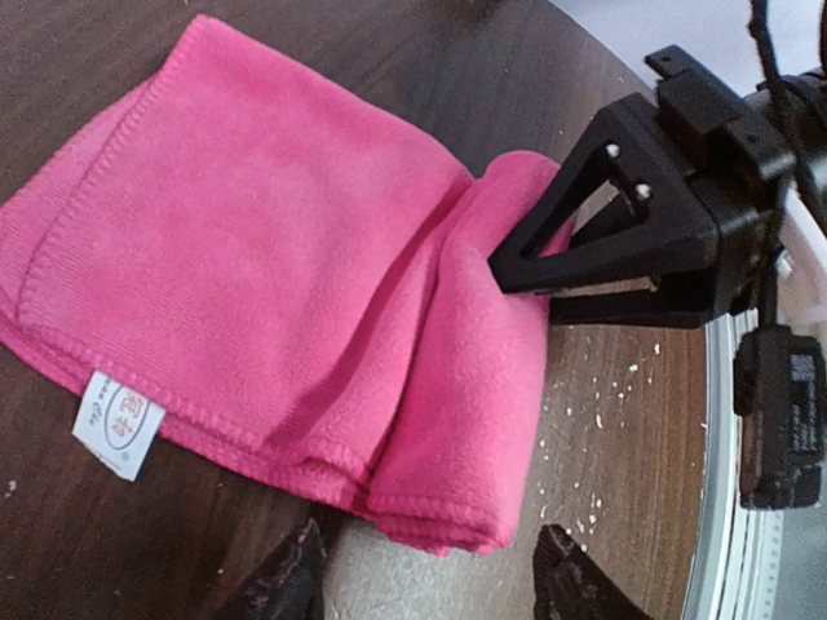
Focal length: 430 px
Project the fingertip-to-white care label near [119, 420] vector onto the approach axis: how long is it? Use mm.

18 millimetres

How far would the fingers have to move in a straight line to touch the pink towel near [248, 244]?
Options: 41 millimetres | 25 millimetres | 107 millimetres | 66 millimetres

107 millimetres

Side of the white care label near [119, 420] with respect to the end effector: left or right?
Options: right | left

left

Should the gripper go up or down in the onboard camera view so it's aimed squarely at the white care label near [119, 420]?
Options: down | up

up

